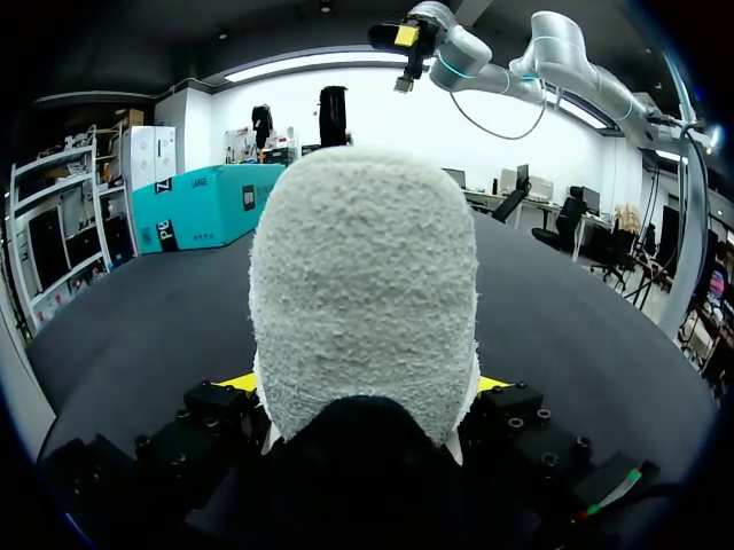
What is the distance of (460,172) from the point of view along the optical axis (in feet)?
8.871

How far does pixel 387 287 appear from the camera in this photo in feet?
0.180

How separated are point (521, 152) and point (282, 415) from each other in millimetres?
4058

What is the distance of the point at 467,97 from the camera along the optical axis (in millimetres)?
2453

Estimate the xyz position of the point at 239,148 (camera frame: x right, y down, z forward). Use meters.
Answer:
(-1.839, -1.945, 2.813)

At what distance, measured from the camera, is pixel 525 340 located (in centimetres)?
16.7

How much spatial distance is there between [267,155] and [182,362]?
2.957 metres

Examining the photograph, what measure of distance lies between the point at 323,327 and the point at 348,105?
3.444m

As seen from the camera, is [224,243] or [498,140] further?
[498,140]

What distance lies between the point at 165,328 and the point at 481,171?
3.599 m

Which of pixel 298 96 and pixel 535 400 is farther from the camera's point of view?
pixel 298 96

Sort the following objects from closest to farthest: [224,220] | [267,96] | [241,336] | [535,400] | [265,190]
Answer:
1. [535,400]
2. [241,336]
3. [224,220]
4. [265,190]
5. [267,96]

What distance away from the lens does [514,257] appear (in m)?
0.358

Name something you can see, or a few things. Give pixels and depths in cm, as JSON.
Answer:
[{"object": "sneaker", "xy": [365, 285], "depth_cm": 5.5}]

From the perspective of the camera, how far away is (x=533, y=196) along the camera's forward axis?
2.893 metres

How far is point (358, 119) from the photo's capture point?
8.737ft

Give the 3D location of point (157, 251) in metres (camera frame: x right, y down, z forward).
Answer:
(-0.469, -0.067, 0.397)

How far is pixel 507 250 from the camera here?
395 millimetres
